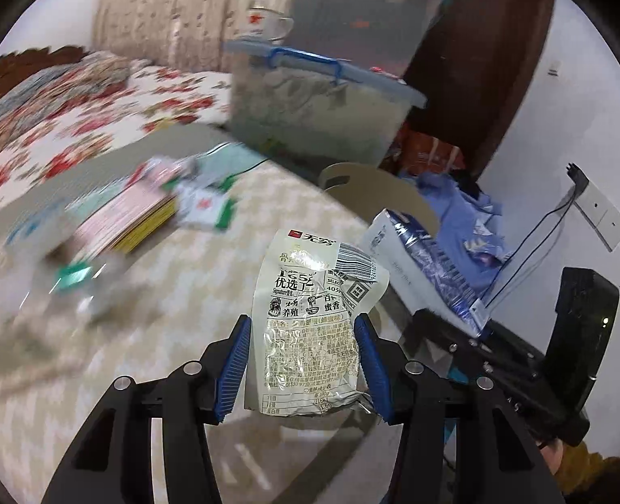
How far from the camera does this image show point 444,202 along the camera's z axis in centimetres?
72.9

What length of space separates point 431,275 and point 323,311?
8.6cm

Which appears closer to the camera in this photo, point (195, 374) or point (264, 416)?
point (195, 374)

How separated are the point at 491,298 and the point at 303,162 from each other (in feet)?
2.295

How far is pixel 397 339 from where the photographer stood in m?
0.198

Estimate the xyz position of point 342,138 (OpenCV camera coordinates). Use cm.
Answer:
(7.1, -24.1, 48.7)

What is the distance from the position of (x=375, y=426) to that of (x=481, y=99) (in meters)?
1.484

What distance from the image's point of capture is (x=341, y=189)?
46.5 cm

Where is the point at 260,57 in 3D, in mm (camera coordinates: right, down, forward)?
(-101, -411, 396)

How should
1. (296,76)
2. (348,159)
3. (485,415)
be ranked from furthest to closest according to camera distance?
(348,159), (296,76), (485,415)

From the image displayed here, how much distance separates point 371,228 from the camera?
20.5 cm

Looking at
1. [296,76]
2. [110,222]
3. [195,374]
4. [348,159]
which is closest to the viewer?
[195,374]

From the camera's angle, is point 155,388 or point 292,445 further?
point 292,445

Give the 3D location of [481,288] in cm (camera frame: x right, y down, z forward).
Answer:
(49.9, 10.0, 59.2)

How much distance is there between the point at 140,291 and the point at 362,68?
1.595ft

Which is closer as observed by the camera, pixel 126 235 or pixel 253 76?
pixel 126 235

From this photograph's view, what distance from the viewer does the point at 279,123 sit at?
1.658 feet

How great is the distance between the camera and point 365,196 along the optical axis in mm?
481

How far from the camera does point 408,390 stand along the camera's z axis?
0.065 m

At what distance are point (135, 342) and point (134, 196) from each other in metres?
0.137

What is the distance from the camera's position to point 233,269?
203 millimetres

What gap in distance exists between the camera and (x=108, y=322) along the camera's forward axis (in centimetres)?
13.3

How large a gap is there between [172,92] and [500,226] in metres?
1.405
